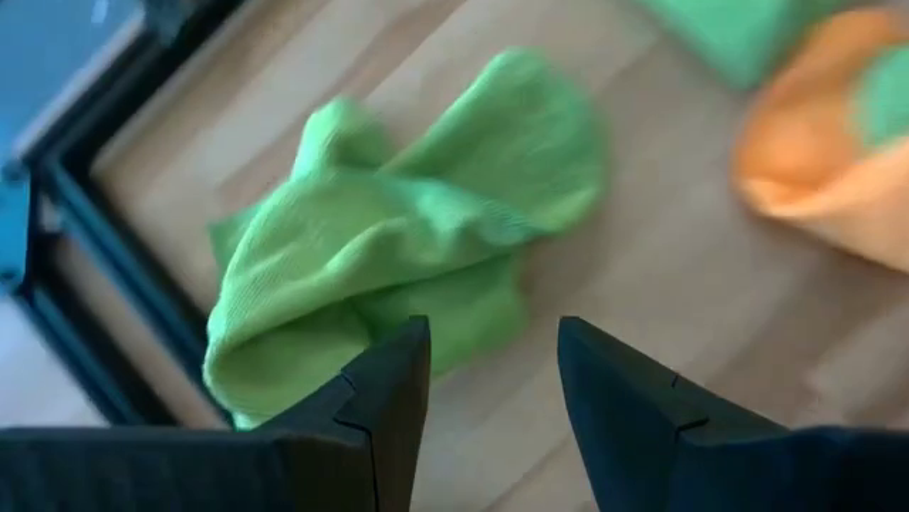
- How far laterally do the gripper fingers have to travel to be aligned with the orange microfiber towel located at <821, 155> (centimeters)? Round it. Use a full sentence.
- Laterally, the orange microfiber towel located at <821, 155> lies away from the gripper tips by 17 cm right.
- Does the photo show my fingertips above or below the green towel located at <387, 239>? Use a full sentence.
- In the photo, the fingertips are below the green towel located at <387, 239>.
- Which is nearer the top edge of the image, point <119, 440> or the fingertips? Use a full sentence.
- The fingertips are closer to the top edge than point <119, 440>.
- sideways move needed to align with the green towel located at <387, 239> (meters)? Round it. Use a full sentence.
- For the fingers to line up with the green towel located at <387, 239>, the hand should shift 0.04 m left.
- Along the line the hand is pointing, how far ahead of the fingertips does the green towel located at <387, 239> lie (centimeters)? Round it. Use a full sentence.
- Only counting the approach direction, the green towel located at <387, 239> is forward of the fingertip plane by 11 cm.
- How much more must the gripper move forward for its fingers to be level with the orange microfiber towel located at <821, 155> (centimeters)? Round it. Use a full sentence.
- To be level with the orange microfiber towel located at <821, 155>, the gripper must still advance 13 cm.
